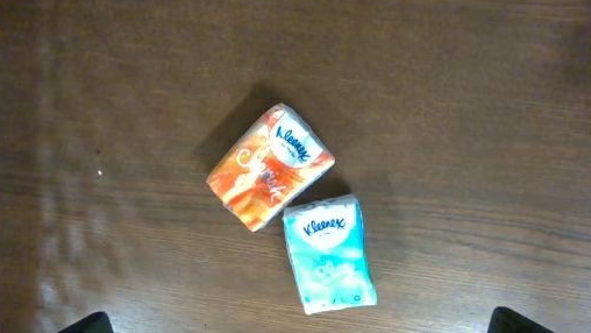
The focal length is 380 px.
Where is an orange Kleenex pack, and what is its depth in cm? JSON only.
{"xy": [277, 160], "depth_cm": 25.3}
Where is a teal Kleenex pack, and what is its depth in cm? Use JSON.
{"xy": [324, 225], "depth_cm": 25.1}
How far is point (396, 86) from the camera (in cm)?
26.0
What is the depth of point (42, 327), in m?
0.32
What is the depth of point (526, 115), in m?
0.26
